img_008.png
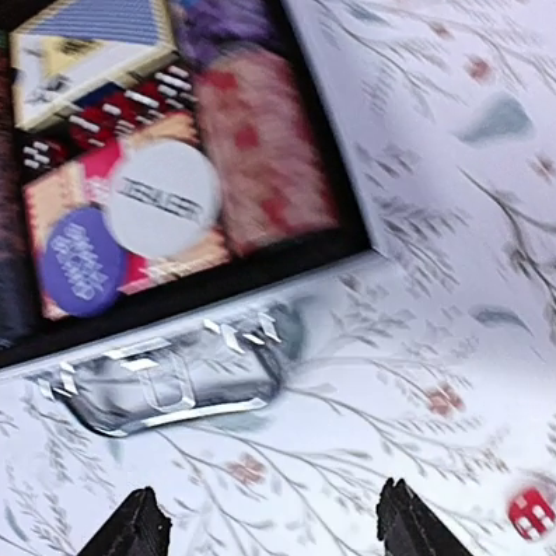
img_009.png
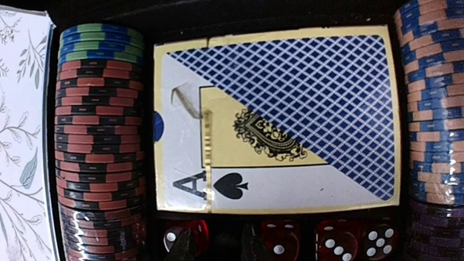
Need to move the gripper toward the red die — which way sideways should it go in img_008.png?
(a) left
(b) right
b
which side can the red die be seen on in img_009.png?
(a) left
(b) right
b
